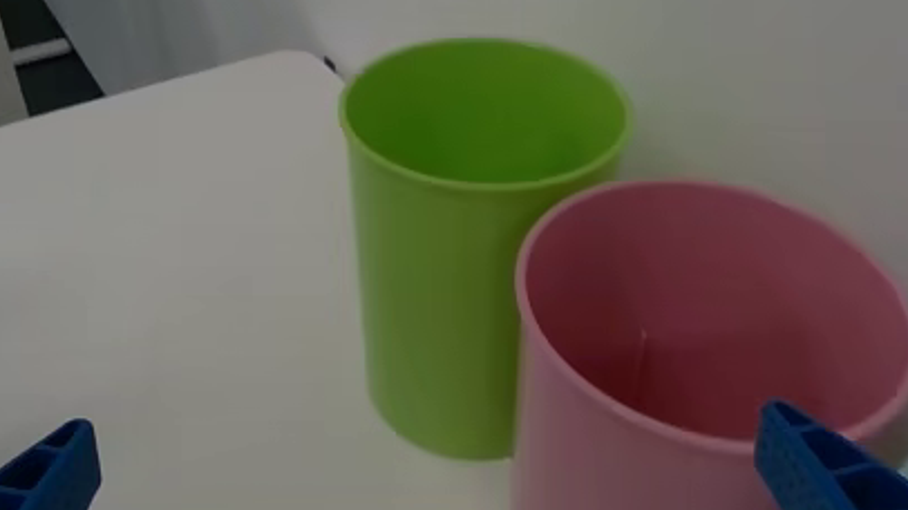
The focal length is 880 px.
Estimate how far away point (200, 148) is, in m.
0.86
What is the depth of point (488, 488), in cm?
54.7
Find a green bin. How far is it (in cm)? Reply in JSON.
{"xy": [481, 235], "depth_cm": 44.9}
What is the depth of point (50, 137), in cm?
87.7
